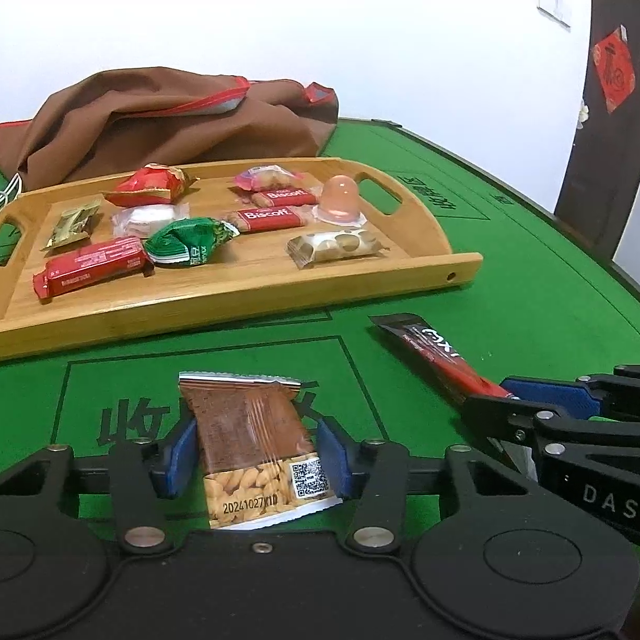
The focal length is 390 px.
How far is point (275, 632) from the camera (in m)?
0.040
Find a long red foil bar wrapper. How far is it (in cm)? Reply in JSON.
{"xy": [76, 269], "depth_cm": 22.8}
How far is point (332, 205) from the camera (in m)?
0.320
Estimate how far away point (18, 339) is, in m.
0.186
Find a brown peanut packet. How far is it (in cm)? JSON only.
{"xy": [259, 461], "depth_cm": 13.8}
